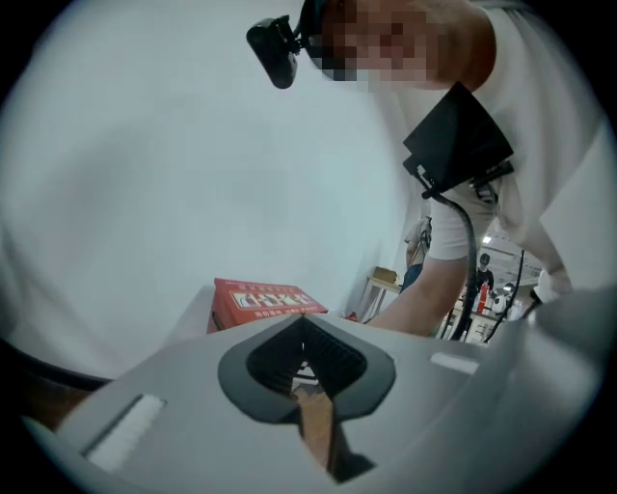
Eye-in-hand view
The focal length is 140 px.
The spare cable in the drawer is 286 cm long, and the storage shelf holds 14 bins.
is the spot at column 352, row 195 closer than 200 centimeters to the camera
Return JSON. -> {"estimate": true}
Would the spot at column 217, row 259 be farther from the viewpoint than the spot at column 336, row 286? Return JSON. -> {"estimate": false}
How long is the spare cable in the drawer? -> The spare cable in the drawer is 286 cm long.
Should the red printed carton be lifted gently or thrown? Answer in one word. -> Gently
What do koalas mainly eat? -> Koalas mainly eat eucalyptus leaves.
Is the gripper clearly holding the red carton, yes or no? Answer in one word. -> No
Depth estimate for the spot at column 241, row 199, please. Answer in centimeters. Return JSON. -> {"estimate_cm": 40.6}
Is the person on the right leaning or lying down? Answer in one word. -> Leaning
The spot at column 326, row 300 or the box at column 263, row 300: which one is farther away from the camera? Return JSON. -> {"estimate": "spot at column 326, row 300"}
